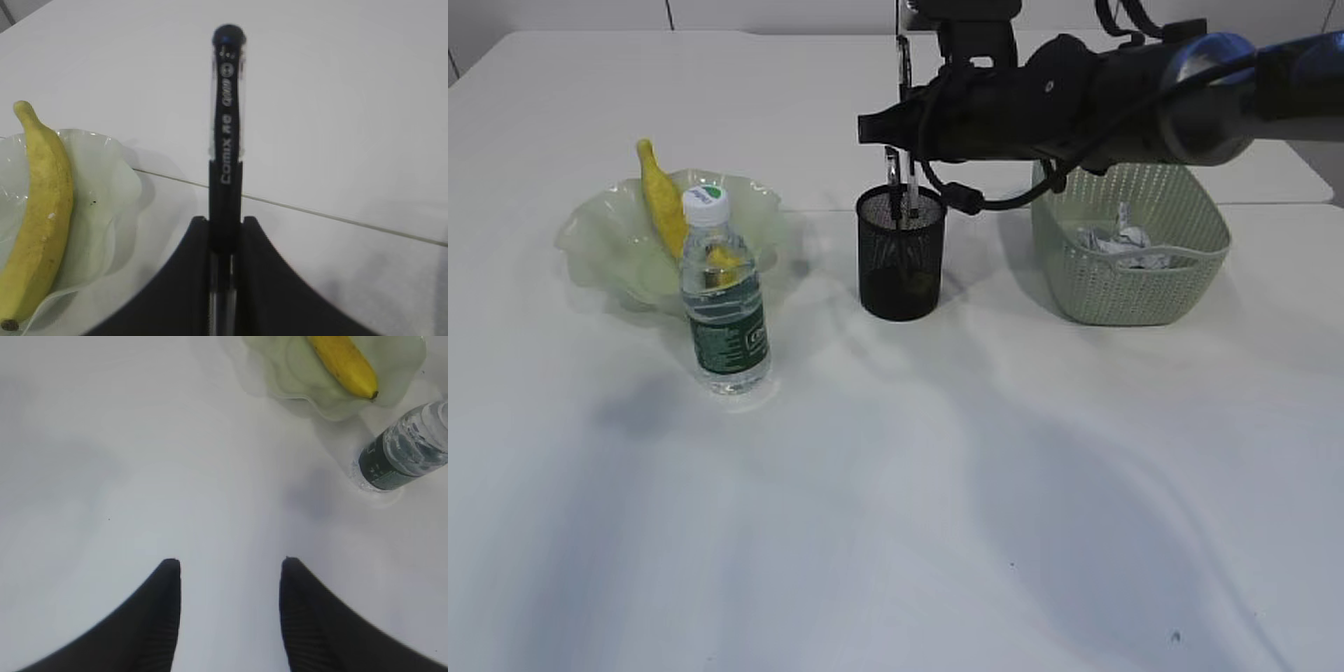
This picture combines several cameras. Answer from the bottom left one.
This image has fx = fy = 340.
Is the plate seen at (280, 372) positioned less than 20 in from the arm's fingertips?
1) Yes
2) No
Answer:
1) Yes
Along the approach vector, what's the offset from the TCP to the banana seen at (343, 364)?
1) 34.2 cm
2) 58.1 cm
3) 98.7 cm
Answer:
1) 34.2 cm
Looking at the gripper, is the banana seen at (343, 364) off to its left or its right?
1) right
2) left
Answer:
1) right
